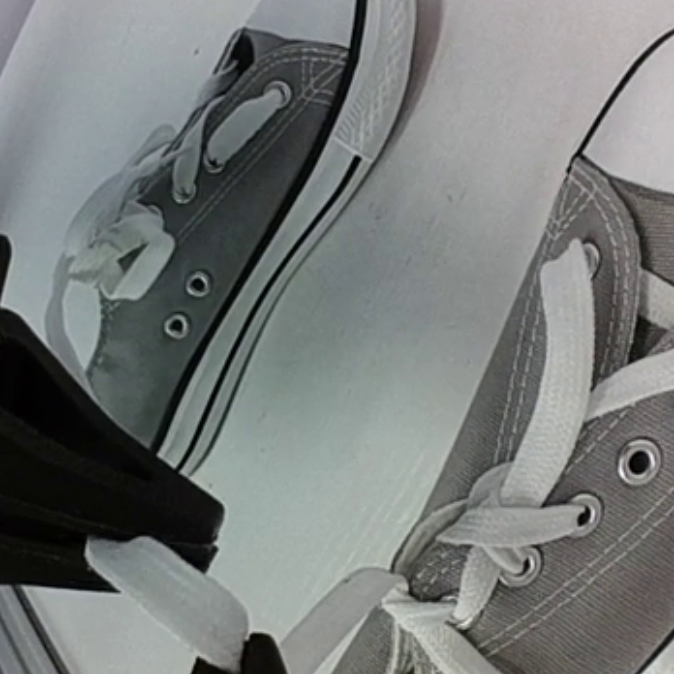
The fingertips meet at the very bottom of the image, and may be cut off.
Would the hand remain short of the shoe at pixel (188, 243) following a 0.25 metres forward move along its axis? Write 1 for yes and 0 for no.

0

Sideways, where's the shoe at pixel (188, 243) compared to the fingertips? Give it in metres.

left: 0.02

